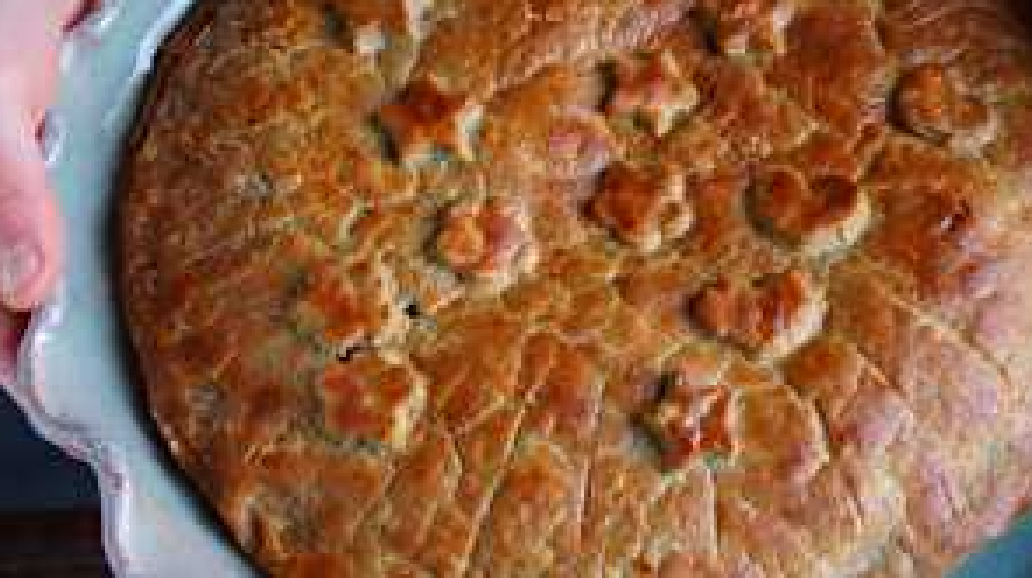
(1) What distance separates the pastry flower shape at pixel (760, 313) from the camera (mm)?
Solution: Around 780 mm
